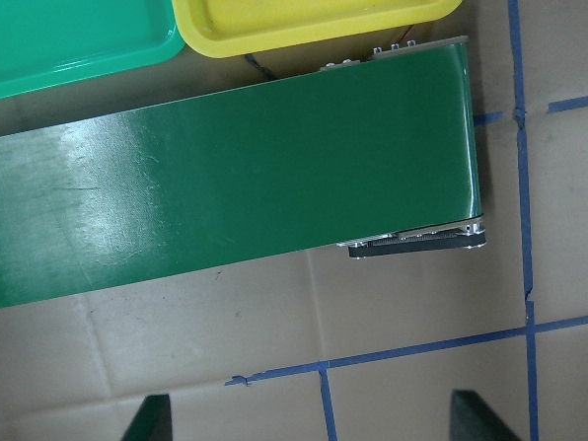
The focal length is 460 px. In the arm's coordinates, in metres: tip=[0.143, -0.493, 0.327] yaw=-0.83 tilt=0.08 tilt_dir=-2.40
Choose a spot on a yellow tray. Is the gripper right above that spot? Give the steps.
Yellow tray: pixel (220, 29)
Going straight down, the gripper lands at: (288, 252)
Error right in the picture ≈ -0.059 m
Error up in the picture ≈ 0.206 m
Picture right, in the arm's axes = (cos(yaw), sin(yaw)) = (cos(-0.83), sin(-0.83)) = (0.675, -0.738)
Picture up, in the arm's axes = (-sin(yaw), cos(yaw)) = (0.738, 0.675)
Move = error right × picture right + error up × picture up = -0.059 × (0.675, -0.738) + 0.206 × (0.738, 0.675) = (0.112, 0.183) m
Target = tip + move = (0.143, -0.493) + (0.112, 0.183) = (0.255, -0.310) m
Distance to move = √(0.112² + 0.183²) = 0.215 m
Lined up (within 0.02 m)? 0.215 ≥ 0.02, so no
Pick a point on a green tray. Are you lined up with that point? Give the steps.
Green tray: pixel (19, 46)
Going straight down, the gripper lands at: (288, 252)
Error right in the picture ≈ -0.254 m
Error up in the picture ≈ 0.194 m
Picture right, in the arm's axes = (cos(yaw), sin(yaw)) = (cos(-0.83), sin(-0.83)) = (0.675, -0.738)
Picture up, in the arm's axes = (-sin(yaw), cos(yaw)) = (0.738, 0.675)
Move = error right × picture right + error up × picture up = -0.254 × (0.675, -0.738) + 0.194 × (0.738, 0.675) = (-0.028, 0.318) m
Target = tip + move = (0.143, -0.493) + (-0.028, 0.318) = (0.115, -0.175) m
Distance to move = √((-0.028)² + 0.318²) = 0.319 m
Lined up (within 0.02 m)? 0.319 ≥ 0.02, so no
